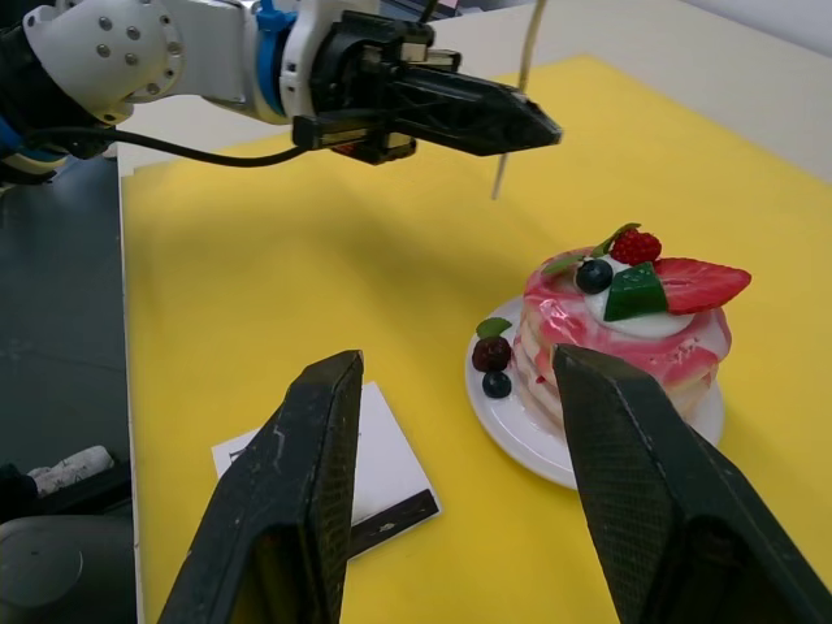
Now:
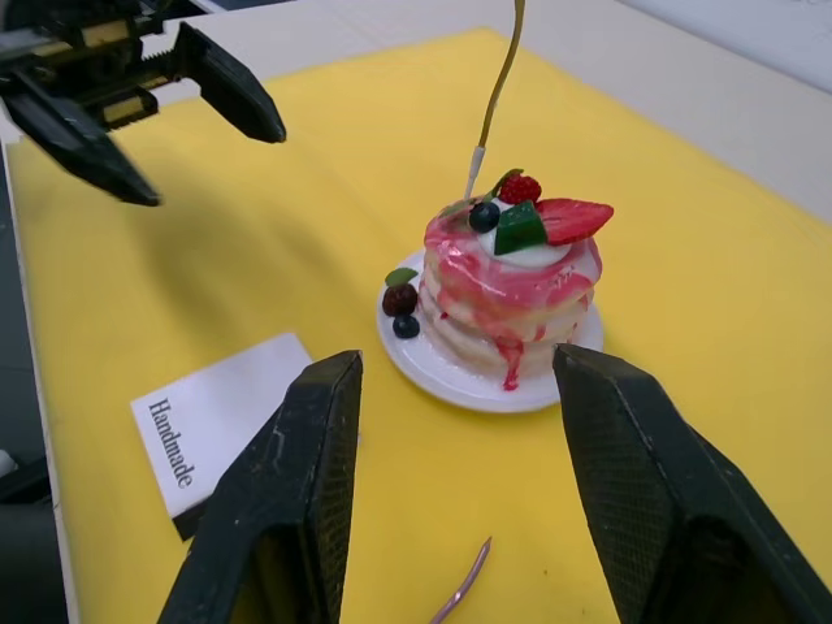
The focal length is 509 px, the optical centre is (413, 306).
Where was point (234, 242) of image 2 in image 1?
[322, 280]
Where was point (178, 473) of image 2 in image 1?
hidden
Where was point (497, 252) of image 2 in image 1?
[607, 318]
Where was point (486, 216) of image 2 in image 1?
[597, 276]
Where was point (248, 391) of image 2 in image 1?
hidden
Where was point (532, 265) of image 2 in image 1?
[648, 336]
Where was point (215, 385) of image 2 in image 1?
hidden
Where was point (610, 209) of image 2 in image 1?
[746, 276]
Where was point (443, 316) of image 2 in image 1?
[540, 380]
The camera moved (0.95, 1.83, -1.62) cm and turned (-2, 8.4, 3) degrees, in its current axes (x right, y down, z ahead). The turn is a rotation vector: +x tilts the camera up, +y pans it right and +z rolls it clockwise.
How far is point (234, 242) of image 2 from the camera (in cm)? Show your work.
Same point in image 1: (322, 280)
Lens distortion: small
Corrected for the turn = (322, 280) rotated by (2, -8.4, -3) degrees = (240, 268)
Shift in y = 268 - 242 = 26 px
Pixels from centre = 268 - 306 = -38 px
Depth = (focal length · move down - pixels from centre · move ahead) / shift = (509 · 1.83 - (-38) · (-1.62)) / 26 = (931.47 - 61.56) / 26 = 869.91 / 26 = 33.5 cm
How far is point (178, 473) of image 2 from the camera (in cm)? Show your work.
Same point in image 1: hidden, so can't triangulate
Estimated depth ≈ 22.1 cm
